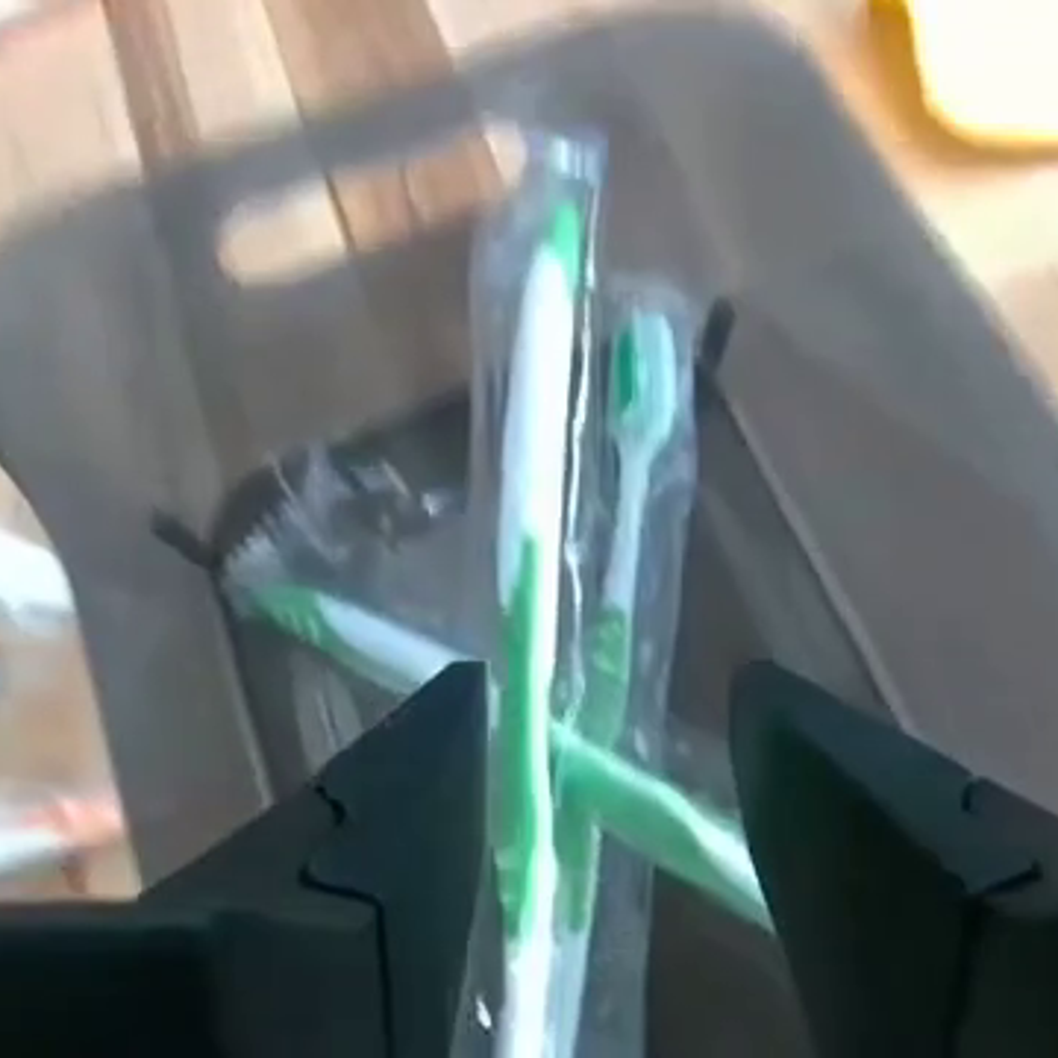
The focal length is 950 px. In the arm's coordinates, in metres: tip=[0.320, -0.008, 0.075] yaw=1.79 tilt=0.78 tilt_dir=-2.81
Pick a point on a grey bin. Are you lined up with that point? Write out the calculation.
Grey bin: at (921, 562)
Going straight down, the gripper lands at: (627, 744)
Error right in the picture ~ 0.059 m
Error up in the picture ~ 0.042 m
Picture right, in the arm's axes = (cos(yaw), sin(yaw)) = (cos(1.79), sin(1.79)) = (-0.217, 0.976)
Picture up, in the arm's axes = (-sin(yaw), cos(yaw)) = (-0.976, -0.217)
Move = error right * picture right + error up * picture up = 0.059 * (-0.217, 0.976) + 0.042 * (-0.976, -0.217) = (-0.054, 0.048) m
Goal = tip + move = (0.320, -0.008) + (-0.054, 0.048) = (0.266, 0.040) m
Distance to move = sqrt((-0.054)**2 + 0.048**2) = 0.072 m
Lined up (within 0.02 m)? 0.072 >= 0.02, so no
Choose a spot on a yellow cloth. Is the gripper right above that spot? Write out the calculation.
Yellow cloth: at (1047, 72)
Going straight down, the gripper lands at: (627, 744)
Error right in the picture ~ 0.109 m
Error up in the picture ~ 0.171 m
Picture right, in the arm's axes = (cos(yaw), sin(yaw)) = (cos(1.79), sin(1.79)) = (-0.217, 0.976)
Picture up, in the arm's axes = (-sin(yaw), cos(yaw)) = (-0.976, -0.217)
Move = error right * picture right + error up * picture up = 0.109 * (-0.217, 0.976) + 0.171 * (-0.976, -0.217) = (-0.191, 0.069) m
Goal = tip + move = (0.320, -0.008) + (-0.191, 0.069) = (0.129, 0.061) m
Distance to move = sqrt((-0.191)**2 + 0.069**2) = 0.203 m
Lined up (within 0.02 m)? 0.203 >= 0.02, so no
